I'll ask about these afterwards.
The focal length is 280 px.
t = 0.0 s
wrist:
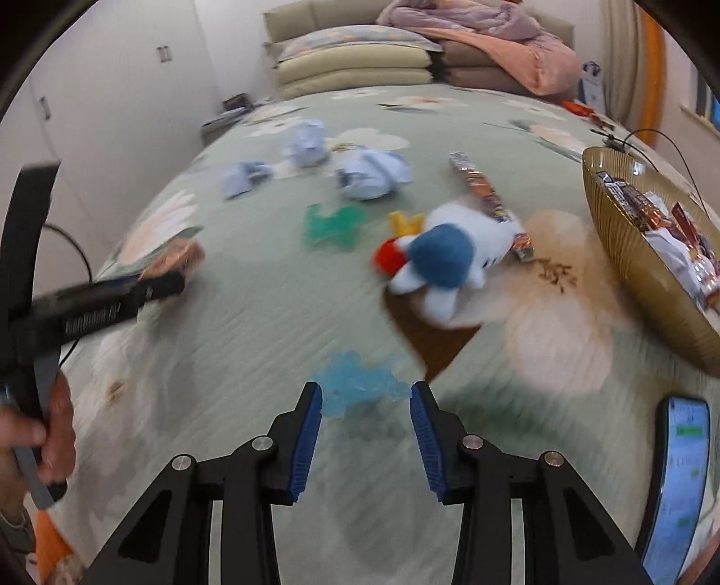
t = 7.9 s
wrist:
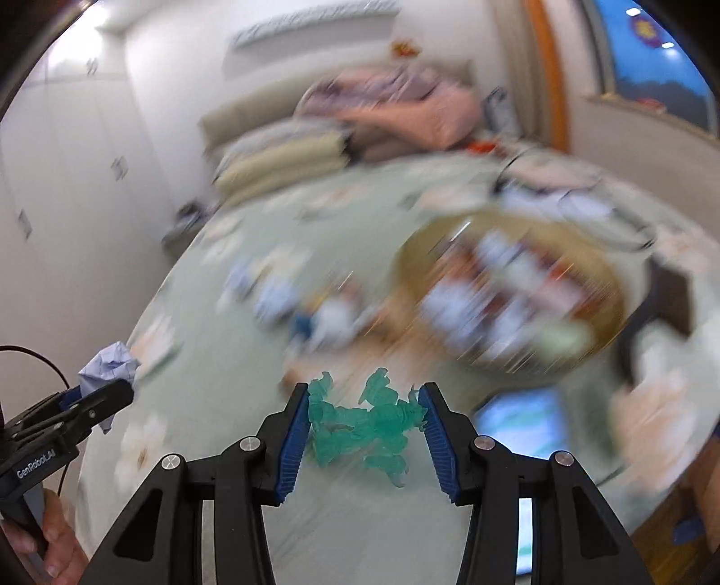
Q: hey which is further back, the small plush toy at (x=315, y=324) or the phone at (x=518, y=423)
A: the small plush toy
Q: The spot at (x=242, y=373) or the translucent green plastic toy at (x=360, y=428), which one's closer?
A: the translucent green plastic toy at (x=360, y=428)
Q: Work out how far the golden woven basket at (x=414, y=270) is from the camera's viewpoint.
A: 11.9in
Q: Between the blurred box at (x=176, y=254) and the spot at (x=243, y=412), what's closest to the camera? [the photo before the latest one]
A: the spot at (x=243, y=412)
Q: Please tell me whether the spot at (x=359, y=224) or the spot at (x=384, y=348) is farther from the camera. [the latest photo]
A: the spot at (x=359, y=224)
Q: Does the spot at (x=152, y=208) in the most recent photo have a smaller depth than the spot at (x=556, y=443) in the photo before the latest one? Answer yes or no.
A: no
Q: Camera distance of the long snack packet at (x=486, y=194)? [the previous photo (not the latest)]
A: 7.6in
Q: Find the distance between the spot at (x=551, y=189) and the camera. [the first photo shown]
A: 8.9in
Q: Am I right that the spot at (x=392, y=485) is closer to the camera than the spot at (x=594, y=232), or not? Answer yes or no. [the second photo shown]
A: yes
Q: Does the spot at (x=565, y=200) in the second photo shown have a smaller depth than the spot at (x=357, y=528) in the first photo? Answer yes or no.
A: no
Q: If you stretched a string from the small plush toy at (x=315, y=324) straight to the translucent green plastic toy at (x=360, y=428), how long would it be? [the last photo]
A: 7.9in
